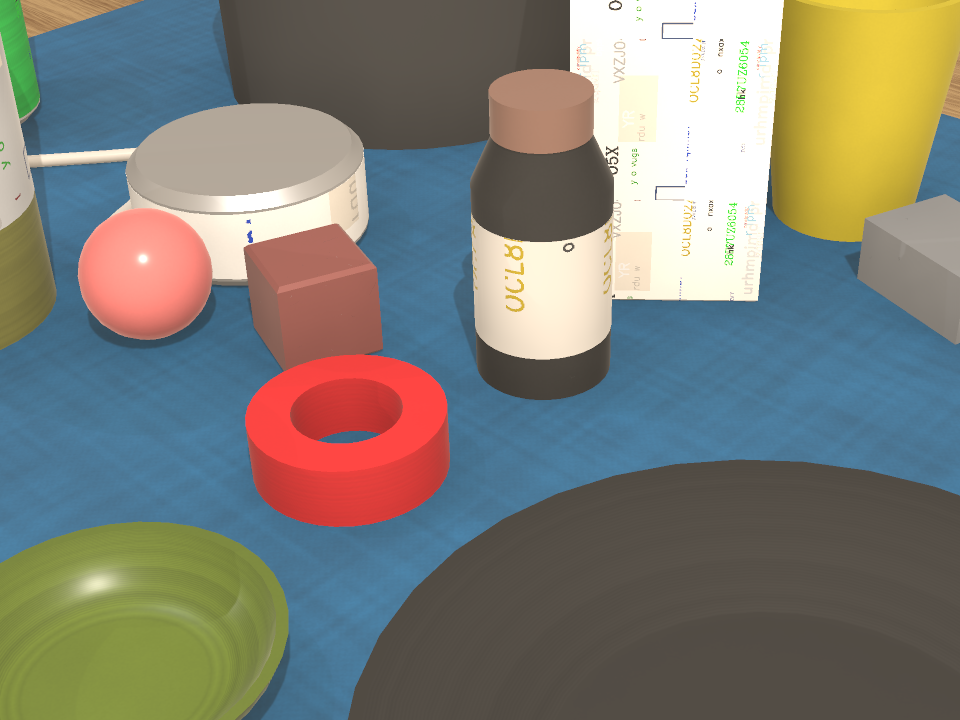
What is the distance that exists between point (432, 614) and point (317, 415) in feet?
0.336

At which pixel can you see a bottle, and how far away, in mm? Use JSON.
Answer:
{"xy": [542, 239], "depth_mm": 420}

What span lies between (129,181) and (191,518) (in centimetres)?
15.7

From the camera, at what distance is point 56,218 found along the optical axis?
0.561m

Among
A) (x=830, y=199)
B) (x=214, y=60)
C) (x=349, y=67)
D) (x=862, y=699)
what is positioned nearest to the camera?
(x=862, y=699)

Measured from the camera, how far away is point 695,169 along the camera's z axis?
1.540 feet

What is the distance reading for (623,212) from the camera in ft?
1.574

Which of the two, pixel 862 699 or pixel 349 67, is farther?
pixel 349 67

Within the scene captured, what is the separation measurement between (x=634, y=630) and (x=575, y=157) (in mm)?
136

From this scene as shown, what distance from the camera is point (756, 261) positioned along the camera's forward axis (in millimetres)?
486

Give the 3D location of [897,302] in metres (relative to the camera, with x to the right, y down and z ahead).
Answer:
(0.139, -0.019, 0.490)

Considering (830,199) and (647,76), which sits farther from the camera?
(830,199)

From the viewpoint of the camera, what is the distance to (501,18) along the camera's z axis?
58.1cm

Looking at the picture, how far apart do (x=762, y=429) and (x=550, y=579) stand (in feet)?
0.337

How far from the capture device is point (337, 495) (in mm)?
397

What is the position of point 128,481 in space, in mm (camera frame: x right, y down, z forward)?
(-101, 35, 423)

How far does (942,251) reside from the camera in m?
0.473

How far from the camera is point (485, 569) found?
1.186ft
